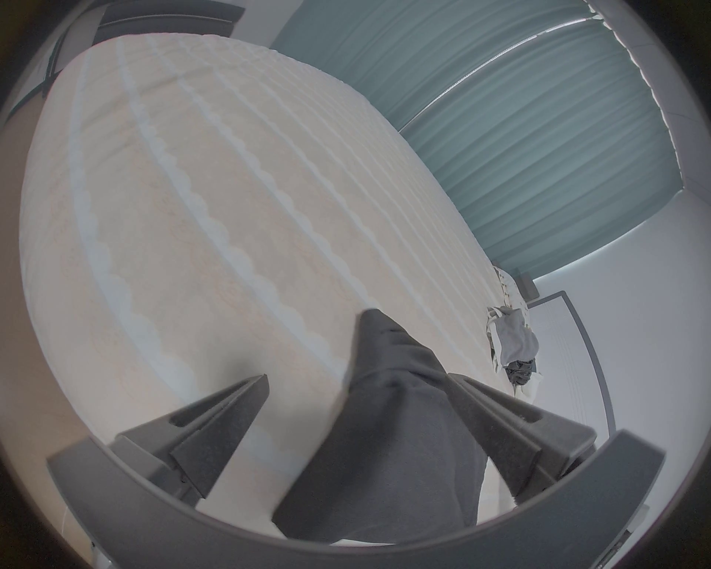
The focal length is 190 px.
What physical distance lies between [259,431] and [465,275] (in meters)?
0.561

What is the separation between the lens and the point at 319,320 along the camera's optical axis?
14.8 centimetres

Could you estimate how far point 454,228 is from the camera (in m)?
0.677

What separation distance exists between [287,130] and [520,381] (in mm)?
929

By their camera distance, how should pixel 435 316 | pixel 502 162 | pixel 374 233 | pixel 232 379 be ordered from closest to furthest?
pixel 232 379 → pixel 374 233 → pixel 435 316 → pixel 502 162

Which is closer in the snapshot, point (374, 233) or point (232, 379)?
point (232, 379)

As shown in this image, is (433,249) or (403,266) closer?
(403,266)

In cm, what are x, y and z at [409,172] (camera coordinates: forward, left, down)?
(55.8, -17.7, -36.4)

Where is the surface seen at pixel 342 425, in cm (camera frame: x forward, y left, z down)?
(11.8, 0.9, 10.1)

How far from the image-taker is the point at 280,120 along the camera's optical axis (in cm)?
21.5

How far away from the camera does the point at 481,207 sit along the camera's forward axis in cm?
128.3

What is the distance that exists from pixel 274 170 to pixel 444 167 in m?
1.519

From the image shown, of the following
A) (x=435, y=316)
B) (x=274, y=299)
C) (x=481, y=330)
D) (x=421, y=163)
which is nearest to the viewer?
(x=274, y=299)

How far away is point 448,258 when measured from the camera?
44.1 centimetres

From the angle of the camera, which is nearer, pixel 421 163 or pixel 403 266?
pixel 403 266

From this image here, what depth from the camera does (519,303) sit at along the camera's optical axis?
35.48 inches

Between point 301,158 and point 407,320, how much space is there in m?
0.241

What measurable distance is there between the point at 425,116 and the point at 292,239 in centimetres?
159.0

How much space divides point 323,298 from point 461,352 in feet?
0.910

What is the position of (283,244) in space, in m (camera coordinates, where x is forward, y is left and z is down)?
(0.152, 0.059, -0.033)

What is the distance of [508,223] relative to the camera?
4.077 feet

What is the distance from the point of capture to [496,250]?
4.694ft

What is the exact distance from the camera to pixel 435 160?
4.062 ft
